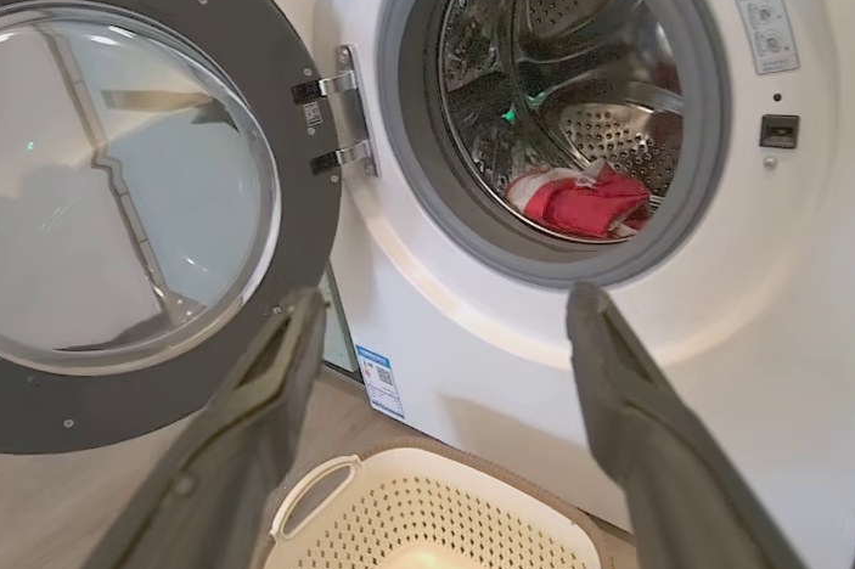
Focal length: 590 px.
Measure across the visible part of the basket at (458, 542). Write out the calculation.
Physical span ≈ 29.6 cm
Opposite edges: (271, 542), (602, 542)
Span in the image = 602 − 271 = 331 px
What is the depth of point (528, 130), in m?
0.847
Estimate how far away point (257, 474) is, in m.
0.074
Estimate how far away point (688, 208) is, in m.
0.442
